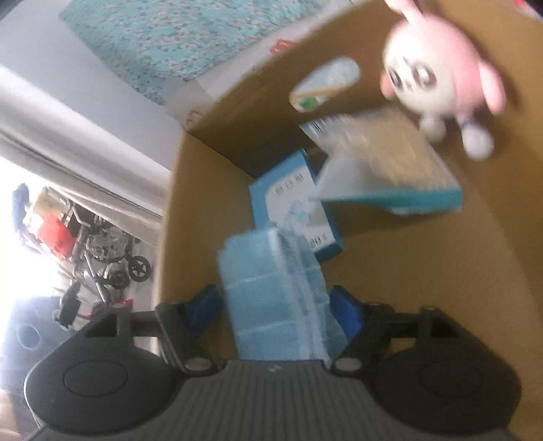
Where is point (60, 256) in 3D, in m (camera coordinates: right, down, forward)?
(-1.470, 0.171, 1.305)

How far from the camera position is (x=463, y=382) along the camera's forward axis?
4.3cm

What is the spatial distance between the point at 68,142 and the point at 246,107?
1319 mm

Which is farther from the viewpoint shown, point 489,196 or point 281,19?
point 281,19

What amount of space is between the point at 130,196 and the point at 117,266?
71.6cm

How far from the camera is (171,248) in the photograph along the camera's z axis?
0.590ft

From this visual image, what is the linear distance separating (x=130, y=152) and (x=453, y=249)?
140.0 centimetres

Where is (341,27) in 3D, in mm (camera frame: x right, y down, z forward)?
(65, -194, 178)

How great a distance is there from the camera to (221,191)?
0.26 meters

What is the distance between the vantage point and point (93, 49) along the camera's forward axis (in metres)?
1.02

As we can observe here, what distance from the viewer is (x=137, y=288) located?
1.60 metres

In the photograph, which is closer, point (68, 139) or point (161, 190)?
point (68, 139)

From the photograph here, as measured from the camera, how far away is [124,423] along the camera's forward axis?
1.37 inches

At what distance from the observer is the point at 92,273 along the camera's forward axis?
126.6 cm

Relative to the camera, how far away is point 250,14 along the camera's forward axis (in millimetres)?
1126

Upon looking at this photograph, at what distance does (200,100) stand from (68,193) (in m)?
1.05

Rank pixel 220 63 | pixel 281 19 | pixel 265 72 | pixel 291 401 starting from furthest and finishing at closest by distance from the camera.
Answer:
pixel 220 63
pixel 281 19
pixel 265 72
pixel 291 401

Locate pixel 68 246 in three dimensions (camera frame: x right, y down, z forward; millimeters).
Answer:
(-1392, 98, 1320)

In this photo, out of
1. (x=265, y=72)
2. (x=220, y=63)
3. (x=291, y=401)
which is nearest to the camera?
(x=291, y=401)

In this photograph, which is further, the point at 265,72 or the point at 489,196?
the point at 265,72

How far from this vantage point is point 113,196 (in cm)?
121.3

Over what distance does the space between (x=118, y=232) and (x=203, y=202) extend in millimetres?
1638
